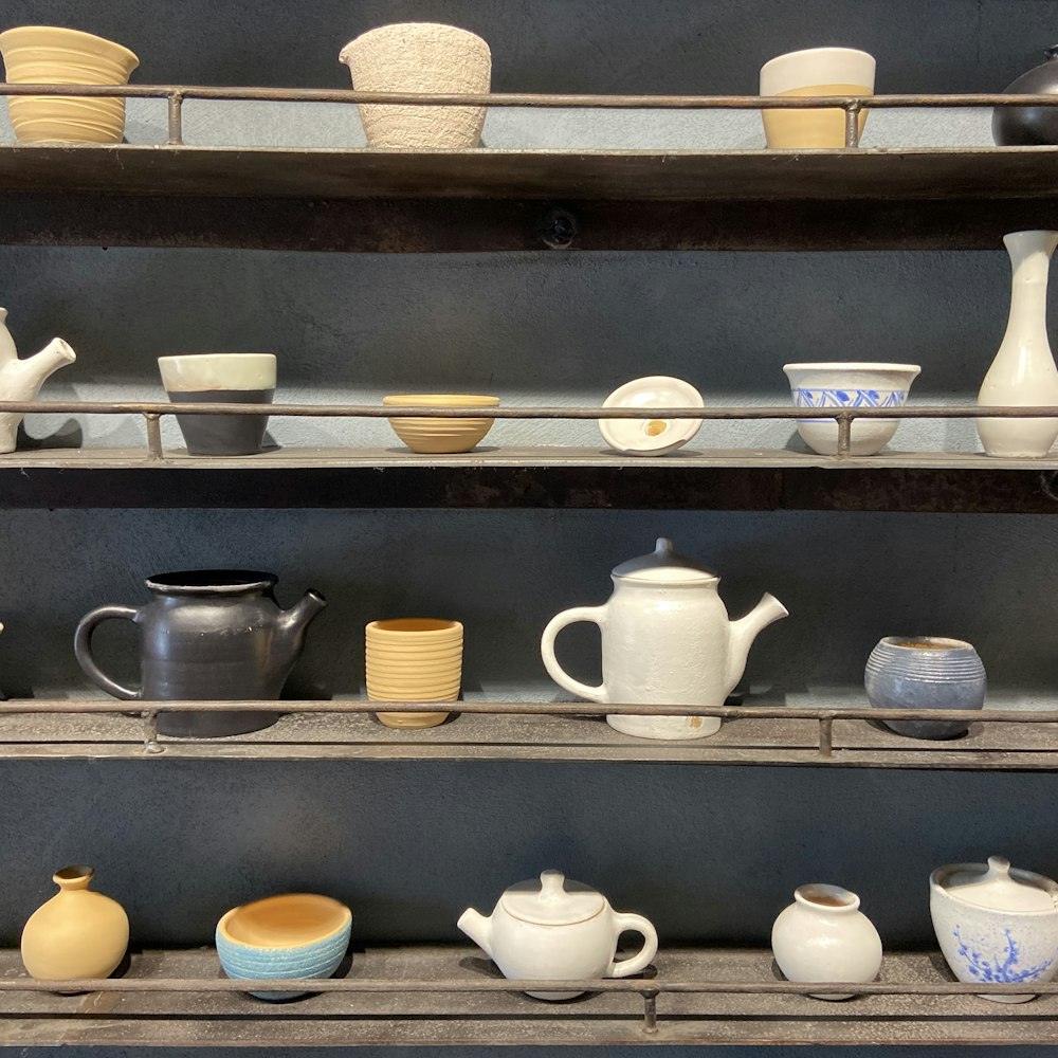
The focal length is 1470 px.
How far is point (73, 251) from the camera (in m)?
1.351
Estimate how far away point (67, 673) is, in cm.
138.0
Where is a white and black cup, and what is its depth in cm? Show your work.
Location: (221, 390)
Endpoints: (196, 356), (253, 454)
Size in pixels = sqrt((253 - 196)^2 + (454 - 356)^2) = 113 px
Actual size: about 9.5 cm
Depth = focal length * actual size / size in pixels = 1470 * 9.5 / 113 = 123.6 cm
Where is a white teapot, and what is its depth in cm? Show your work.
Location: (663, 643)
Endpoints: (551, 677), (784, 607)
Size in pixels = sqrt((784 - 551)^2 + (677 - 607)^2) = 243 px
Actual size: about 20.7 cm
Depth = focal length * actual size / size in pixels = 1470 * 20.7 / 243 = 125.2 cm
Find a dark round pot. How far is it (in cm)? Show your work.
Location: (925, 681)
Endpoints: (865, 672), (984, 692)
Size in pixels = sqrt((984 - 865)^2 + (692 - 672)^2) = 121 px
Actual size: about 10.2 cm
Depth = focal length * actual size / size in pixels = 1470 * 10.2 / 121 = 123.9 cm
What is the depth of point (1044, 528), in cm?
137.3
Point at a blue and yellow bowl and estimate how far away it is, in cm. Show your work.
Location: (284, 940)
Endpoints: (217, 951), (351, 927)
Size in pixels = sqrt((351 - 217)^2 + (951 - 927)^2) = 136 px
Actual size: about 12.0 cm
Depth = focal length * actual size / size in pixels = 1470 * 12.0 / 136 = 129.7 cm
